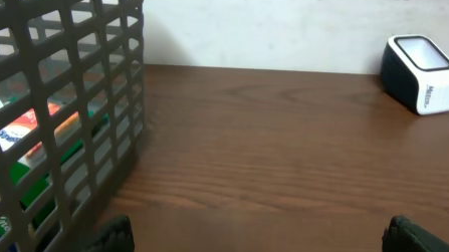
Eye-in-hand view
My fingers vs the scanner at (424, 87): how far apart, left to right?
24.0cm right, approximately.

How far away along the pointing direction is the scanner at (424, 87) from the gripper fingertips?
Close to 36.6cm.

